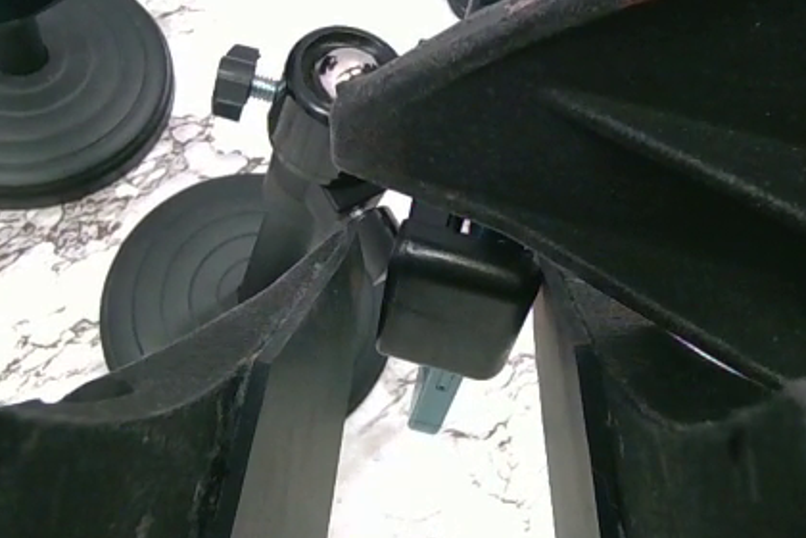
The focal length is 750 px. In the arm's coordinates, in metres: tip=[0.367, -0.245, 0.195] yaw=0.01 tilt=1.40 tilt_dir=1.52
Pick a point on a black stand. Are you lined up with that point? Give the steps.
Black stand: pixel (35, 112)
Where the gripper would land if it went straight down: (445, 253)
Error right in the picture: about -0.123 m
Error up in the picture: about 0.103 m
Picture right, in the arm's axes = (cos(yaw), sin(yaw)) = (cos(0.01), sin(0.01)) = (1.000, 0.010)
Picture up, in the arm's axes = (-sin(yaw), cos(yaw)) = (-0.010, 1.000)
Move = error right * picture right + error up * picture up = -0.123 * (1.000, 0.010) + 0.103 * (-0.010, 1.000) = (-0.124, 0.102) m
Target = tip + move = (0.367, -0.245) + (-0.124, 0.102) = (0.243, -0.143) m
Length of the move = sqrt((-0.124)^2 + 0.102^2) = 0.161 m
Lined up (within 0.02 m)? 0.161 >= 0.02, so no
